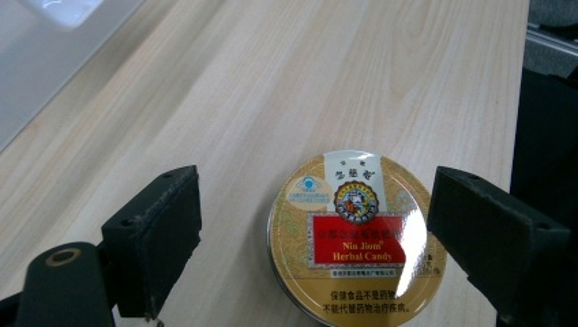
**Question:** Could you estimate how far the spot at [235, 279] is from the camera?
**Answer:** Depth: 12.9 cm.

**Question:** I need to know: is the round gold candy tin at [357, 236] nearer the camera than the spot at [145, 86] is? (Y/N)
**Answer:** Y

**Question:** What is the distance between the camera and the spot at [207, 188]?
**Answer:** 14.3 cm or so.

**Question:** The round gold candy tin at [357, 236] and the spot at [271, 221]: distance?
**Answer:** Roughly 3.4 cm in a straight line.

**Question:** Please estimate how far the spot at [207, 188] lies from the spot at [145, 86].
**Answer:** 7.1 cm or so.

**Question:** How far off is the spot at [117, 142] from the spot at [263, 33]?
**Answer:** It's about 10.5 cm.

